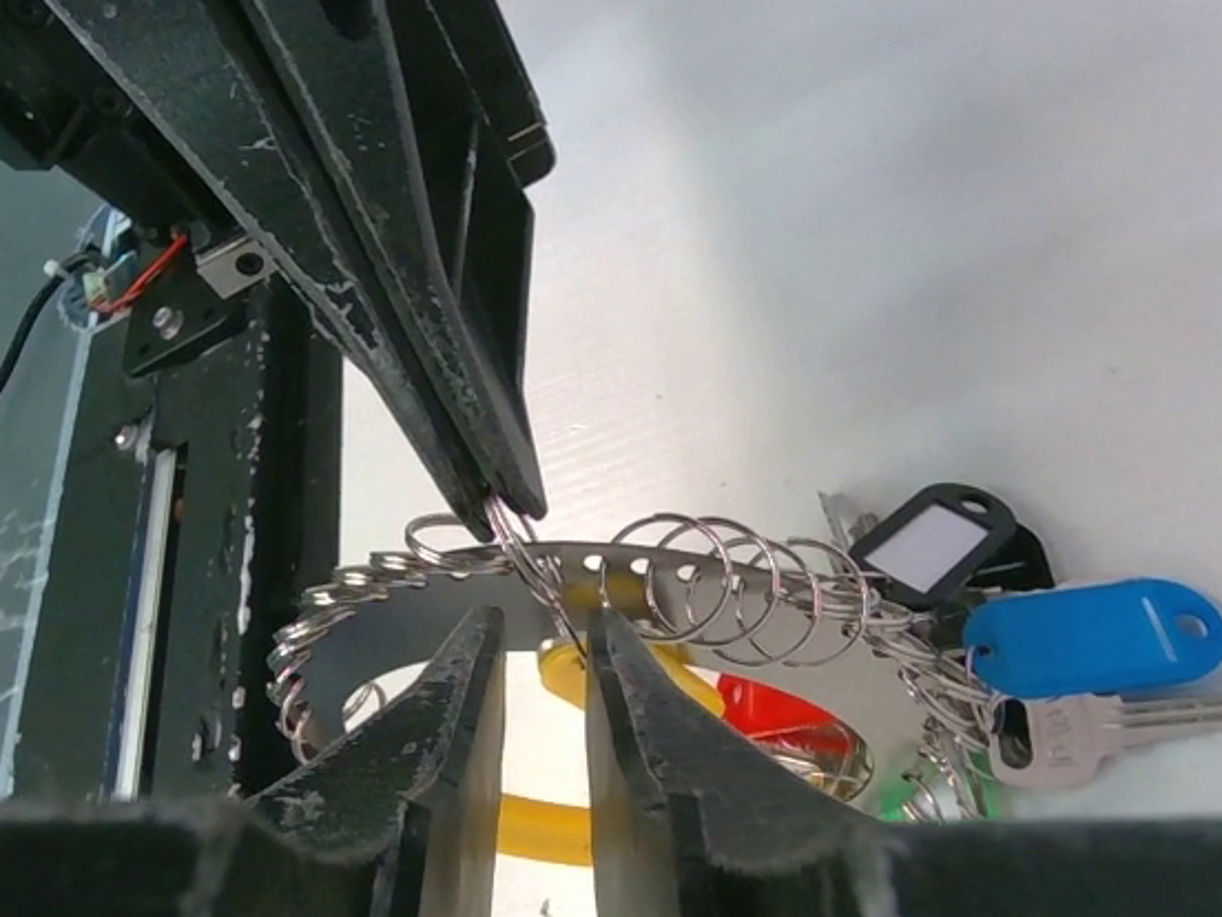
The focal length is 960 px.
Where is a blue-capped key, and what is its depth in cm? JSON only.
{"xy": [1130, 634], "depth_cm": 17.6}
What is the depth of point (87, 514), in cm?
40.2
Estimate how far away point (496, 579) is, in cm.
15.9
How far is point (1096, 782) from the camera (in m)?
0.186
